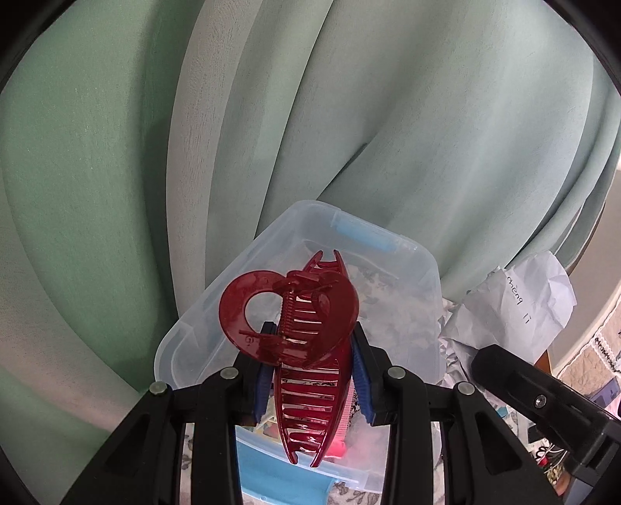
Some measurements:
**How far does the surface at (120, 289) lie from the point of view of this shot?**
9.6 inches

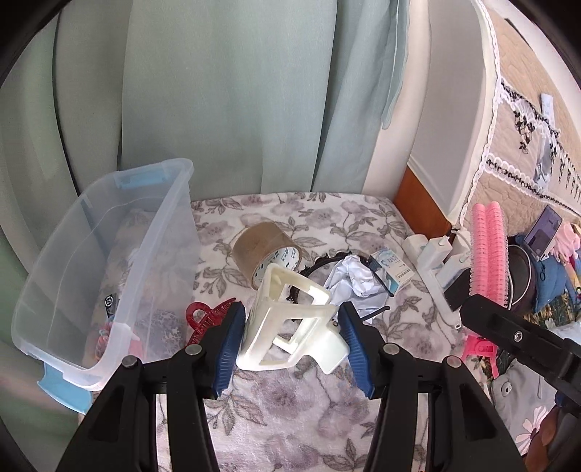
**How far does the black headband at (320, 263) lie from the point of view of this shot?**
13.2 inches

